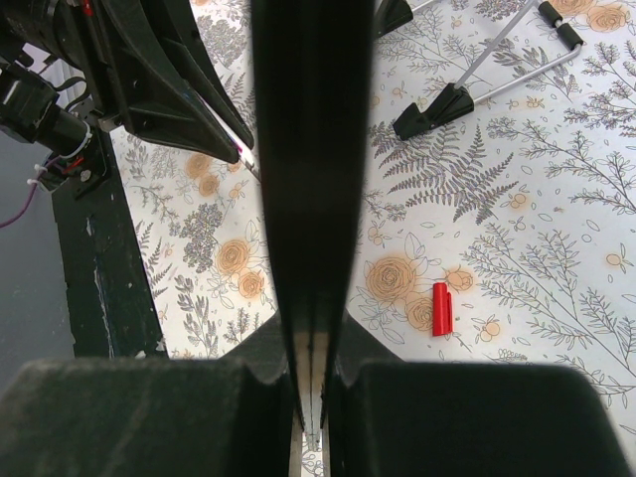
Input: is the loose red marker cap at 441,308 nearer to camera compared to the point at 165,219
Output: Yes.
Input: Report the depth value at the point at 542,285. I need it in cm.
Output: Approx. 28.8 centimeters.
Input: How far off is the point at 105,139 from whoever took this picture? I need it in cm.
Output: Approx. 59.1 centimeters.
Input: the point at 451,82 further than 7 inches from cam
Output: Yes.
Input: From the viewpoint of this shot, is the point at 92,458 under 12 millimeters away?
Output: No.
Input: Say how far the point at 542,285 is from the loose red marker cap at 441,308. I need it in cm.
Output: Approx. 7.5 centimeters.
